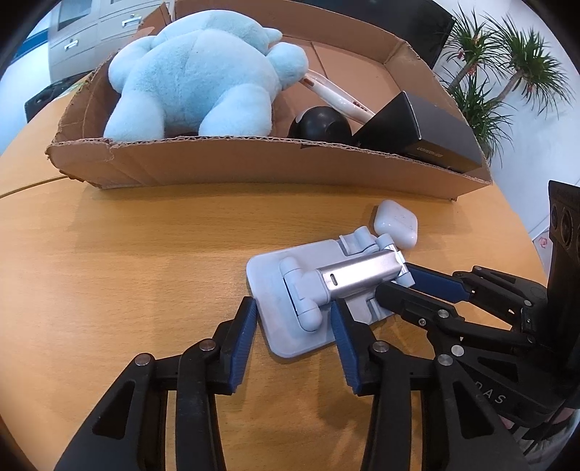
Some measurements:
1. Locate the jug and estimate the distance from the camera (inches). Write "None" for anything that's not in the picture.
None
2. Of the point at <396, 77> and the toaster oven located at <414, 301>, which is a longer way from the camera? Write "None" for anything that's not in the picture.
None
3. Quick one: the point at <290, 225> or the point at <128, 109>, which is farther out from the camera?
point at <290, 225>
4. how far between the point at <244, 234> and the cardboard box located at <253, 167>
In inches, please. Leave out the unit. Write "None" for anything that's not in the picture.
1.8
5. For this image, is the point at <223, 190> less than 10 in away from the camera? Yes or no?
yes
